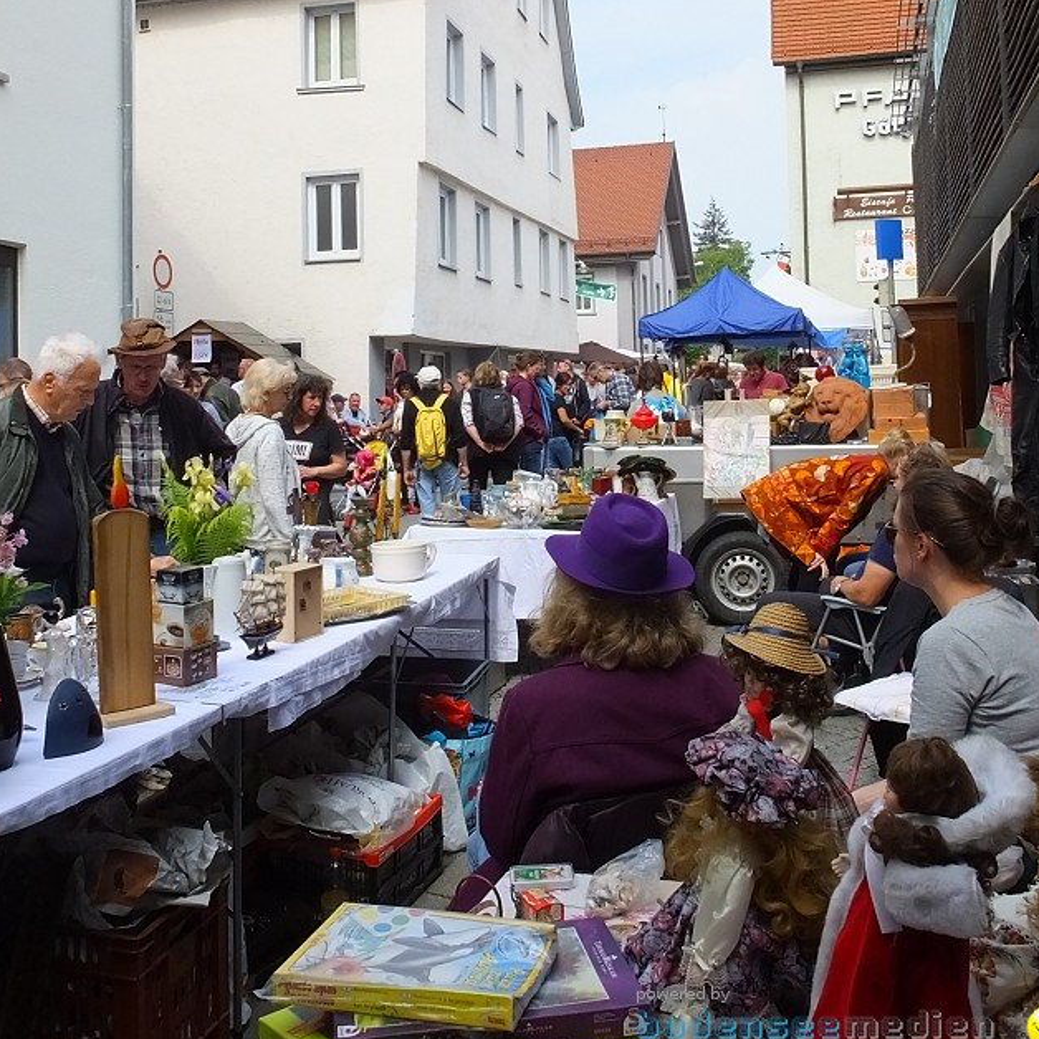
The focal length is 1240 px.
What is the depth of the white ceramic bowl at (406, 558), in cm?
511.7
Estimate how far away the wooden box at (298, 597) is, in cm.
401.6
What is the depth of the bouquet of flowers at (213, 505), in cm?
398.8
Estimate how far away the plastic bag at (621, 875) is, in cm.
267.6
